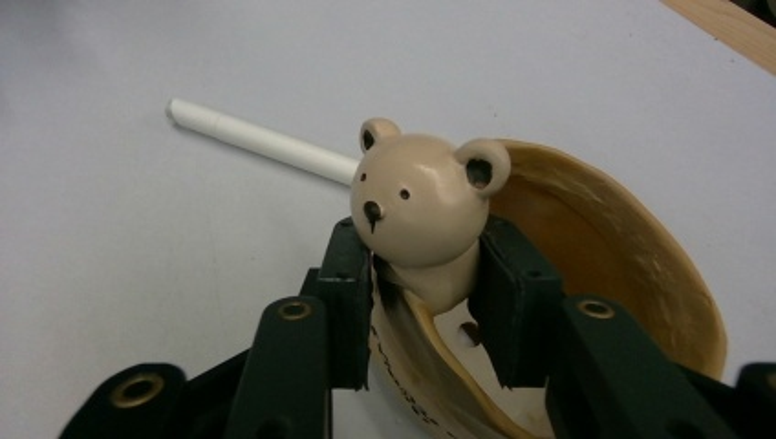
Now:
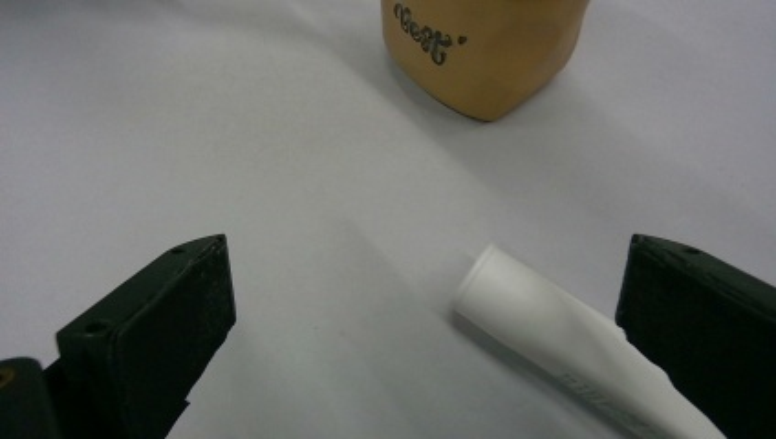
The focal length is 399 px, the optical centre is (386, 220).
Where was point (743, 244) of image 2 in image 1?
out of view
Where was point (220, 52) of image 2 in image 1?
[155, 282]
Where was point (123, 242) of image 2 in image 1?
out of view
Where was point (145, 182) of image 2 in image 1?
out of view
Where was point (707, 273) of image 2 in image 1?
on the gripper
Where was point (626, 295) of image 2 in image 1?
on the gripper
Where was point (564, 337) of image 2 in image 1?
out of view
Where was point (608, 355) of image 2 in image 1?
out of view
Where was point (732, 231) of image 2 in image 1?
out of view
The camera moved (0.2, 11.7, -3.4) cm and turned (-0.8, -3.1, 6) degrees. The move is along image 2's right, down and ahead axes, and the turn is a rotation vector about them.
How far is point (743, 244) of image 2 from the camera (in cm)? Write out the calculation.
In image 1: out of view, so can't triangulate
Depth ≈ 14.1 cm
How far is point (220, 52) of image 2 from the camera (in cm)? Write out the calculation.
In image 1: (155, 282)
Lens distortion: small
Without the rotation = (155, 282) rotated by (0.8, 3.1, -6) degrees = (191, 297)
Parallax in y = 297 - 52 = 245 px
Pixels from centre = 297 - 220 = 77 px
Depth = (focal length · move down - pixels from centre · move ahead) / parallax = (399 · 11.7 - 77 · (-3.4)) / 245 = (4668.3 - (-261.8)) / 245 = 4930.1 / 245 = 20.1 cm
